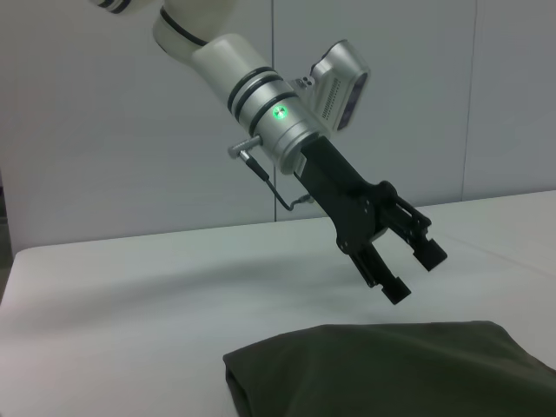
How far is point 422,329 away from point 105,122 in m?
0.525

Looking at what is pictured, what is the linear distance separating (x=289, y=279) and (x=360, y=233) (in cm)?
17.3

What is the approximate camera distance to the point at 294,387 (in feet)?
1.227

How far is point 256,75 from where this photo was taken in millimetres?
499

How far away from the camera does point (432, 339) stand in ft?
1.473

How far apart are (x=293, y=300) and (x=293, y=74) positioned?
430 mm

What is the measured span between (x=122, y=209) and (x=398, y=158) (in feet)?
1.620

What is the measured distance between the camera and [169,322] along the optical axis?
0.510m

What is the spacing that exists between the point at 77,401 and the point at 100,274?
276 mm

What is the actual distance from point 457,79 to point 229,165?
46.1cm

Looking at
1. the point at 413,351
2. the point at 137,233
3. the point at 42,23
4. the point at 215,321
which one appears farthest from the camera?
the point at 137,233

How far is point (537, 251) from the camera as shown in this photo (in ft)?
2.350

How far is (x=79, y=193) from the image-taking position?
2.493ft

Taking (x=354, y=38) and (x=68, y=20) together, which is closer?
(x=68, y=20)

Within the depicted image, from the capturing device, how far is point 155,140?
78.6cm

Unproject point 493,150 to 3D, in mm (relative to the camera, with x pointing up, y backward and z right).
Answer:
(116, -1047, 414)

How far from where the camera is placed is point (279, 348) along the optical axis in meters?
0.429

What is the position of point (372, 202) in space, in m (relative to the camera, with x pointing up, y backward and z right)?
(0.006, -0.466, 0.079)

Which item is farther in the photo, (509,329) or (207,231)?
(207,231)

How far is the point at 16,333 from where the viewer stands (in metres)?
0.489

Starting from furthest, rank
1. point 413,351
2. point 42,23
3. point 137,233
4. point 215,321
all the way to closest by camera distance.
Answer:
point 137,233
point 42,23
point 215,321
point 413,351

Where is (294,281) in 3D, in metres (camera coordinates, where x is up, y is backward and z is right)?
(-0.084, -0.617, 0.013)

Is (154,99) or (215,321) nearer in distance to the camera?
(215,321)
